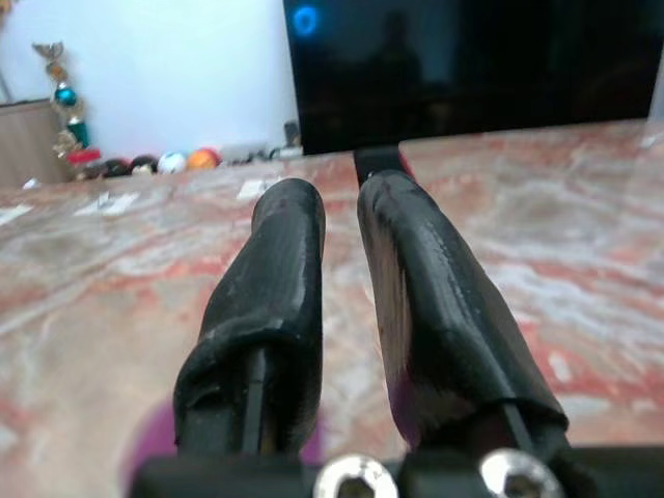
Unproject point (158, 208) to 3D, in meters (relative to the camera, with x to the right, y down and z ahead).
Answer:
(-0.282, -0.056, 0.689)

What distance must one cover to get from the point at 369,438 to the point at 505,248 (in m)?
0.25

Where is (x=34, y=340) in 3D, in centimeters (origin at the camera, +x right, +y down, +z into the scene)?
(-26.1, 8.8, 36.9)

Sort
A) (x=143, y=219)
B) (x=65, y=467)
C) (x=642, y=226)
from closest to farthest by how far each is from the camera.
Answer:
1. (x=65, y=467)
2. (x=642, y=226)
3. (x=143, y=219)

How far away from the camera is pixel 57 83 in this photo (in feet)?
4.41

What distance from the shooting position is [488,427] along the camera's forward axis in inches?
2.48

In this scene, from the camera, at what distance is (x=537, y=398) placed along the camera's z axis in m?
0.06

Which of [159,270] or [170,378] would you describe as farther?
[159,270]

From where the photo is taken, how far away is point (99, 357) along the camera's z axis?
33.8 centimetres

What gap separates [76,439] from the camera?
0.864ft

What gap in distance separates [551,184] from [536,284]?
0.27m

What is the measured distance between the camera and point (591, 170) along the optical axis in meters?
0.59

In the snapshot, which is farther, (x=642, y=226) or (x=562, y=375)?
(x=642, y=226)

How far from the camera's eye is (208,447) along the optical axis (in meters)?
0.06

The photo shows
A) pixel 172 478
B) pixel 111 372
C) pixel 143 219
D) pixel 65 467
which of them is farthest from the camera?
pixel 143 219

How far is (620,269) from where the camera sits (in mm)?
356

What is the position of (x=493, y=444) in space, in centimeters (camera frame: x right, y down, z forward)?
(2.4, 3.0, 6.1)

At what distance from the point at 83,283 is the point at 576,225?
0.54 m

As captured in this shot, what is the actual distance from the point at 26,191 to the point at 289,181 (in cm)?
103.4

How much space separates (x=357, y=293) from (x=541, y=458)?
1.084 feet

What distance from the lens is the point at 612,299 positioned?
1.048 feet

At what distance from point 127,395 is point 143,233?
1.095ft

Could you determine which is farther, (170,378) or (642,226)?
(642,226)
